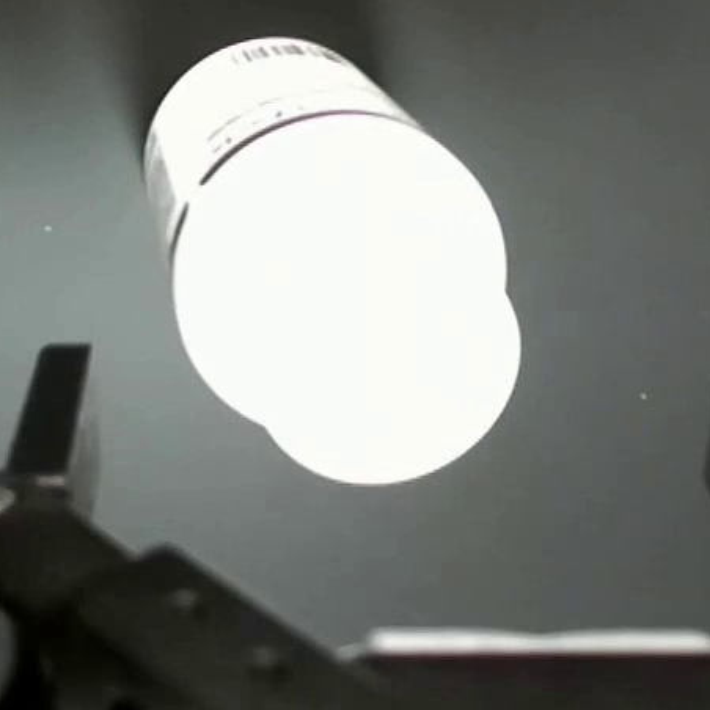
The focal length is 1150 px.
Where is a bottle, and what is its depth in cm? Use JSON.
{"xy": [325, 219], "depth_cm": 18.1}
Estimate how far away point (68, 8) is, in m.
0.25
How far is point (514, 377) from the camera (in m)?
0.29
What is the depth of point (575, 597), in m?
0.32
